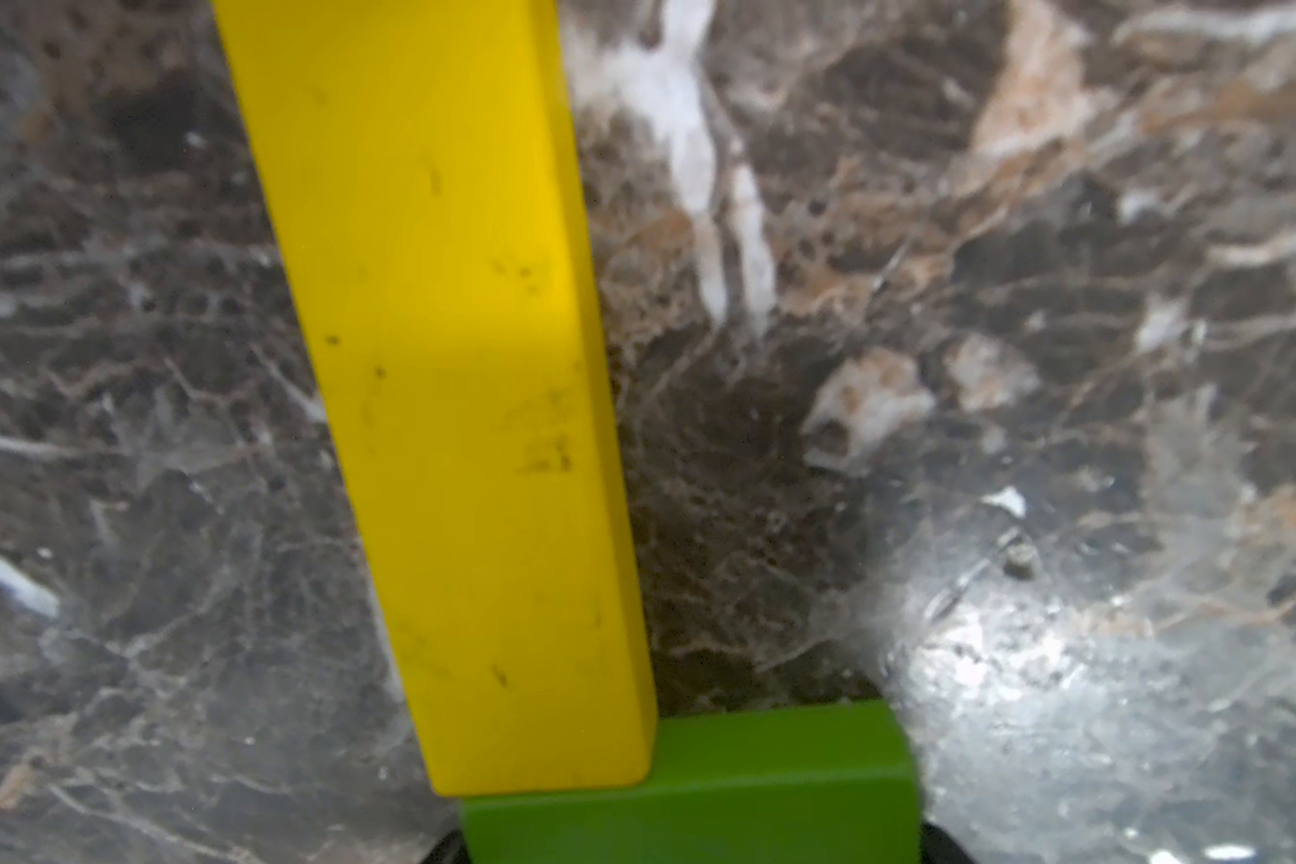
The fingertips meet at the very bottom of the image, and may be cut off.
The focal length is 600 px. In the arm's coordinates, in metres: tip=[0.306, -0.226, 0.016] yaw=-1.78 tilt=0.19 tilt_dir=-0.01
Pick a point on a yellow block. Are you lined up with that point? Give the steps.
Yellow block: pixel (495, 285)
Going straight down, the gripper lands at: (684, 852)
Error right in the image ≈ -0.018 m
Error up in the image ≈ 0.079 m
Image right, in the arm's axes = (cos(yaw), sin(yaw)) = (cos(-1.78), sin(-1.78)) = (-0.208, -0.978)
Image up, in the arm's axes = (-sin(yaw), cos(yaw)) = (0.978, -0.208)
Move = error right × image right + error up × image up = -0.018 × (-0.208, -0.978) + 0.079 × (0.978, -0.208) = (0.081, 0.001) m
Target = tip + move = (0.306, -0.226) + (0.081, 0.001) = (0.387, -0.225) m
Distance to move = √(0.081² + 0.001²) = 0.081 m
Lined up (within 0.02 m)? 0.081 ≥ 0.02, so no
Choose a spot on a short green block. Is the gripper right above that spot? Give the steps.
Short green block: pixel (754, 853)
Going straight down, the gripper lands at: (684, 852)
Error right in the image ≈ 0.009 m
Error up in the image ≈ 0.013 m
Image right, in the arm's axes = (cos(yaw), sin(yaw)) = (cos(-1.78), sin(-1.78)) = (-0.208, -0.978)
Image up, in the arm's axes = (-sin(yaw), cos(yaw)) = (0.978, -0.208)
Move = error right × image right + error up × image up = 0.009 × (-0.208, -0.978) + 0.013 × (0.978, -0.208) = (0.011, -0.012) m
Target = tip + move = (0.306, -0.226) + (0.011, -0.012) = (0.317, -0.238) m
Distance to move = √(0.011² + (-0.012)²) = 0.016 m
Lined up (within 0.02 m)? 0.016 < 0.02, so yes
